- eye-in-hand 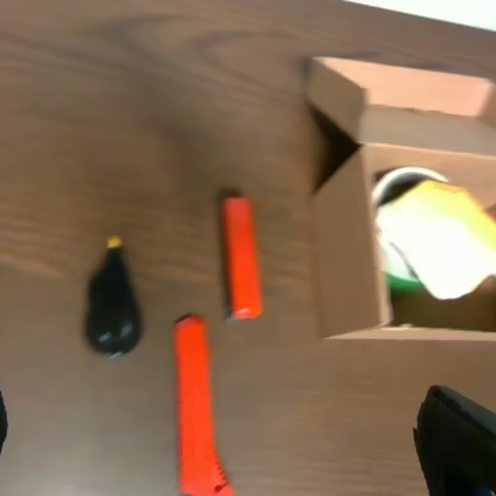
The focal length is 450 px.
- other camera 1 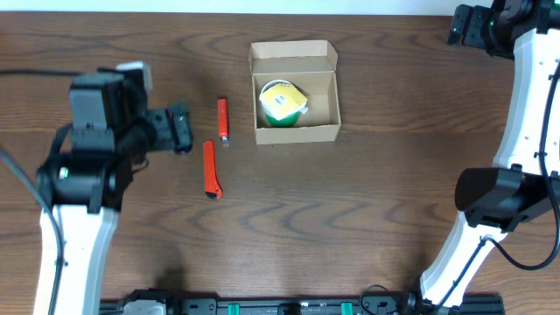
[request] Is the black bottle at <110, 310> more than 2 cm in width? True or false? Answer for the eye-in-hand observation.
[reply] true
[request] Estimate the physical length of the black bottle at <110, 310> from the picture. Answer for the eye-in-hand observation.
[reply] approximately 9.7 cm
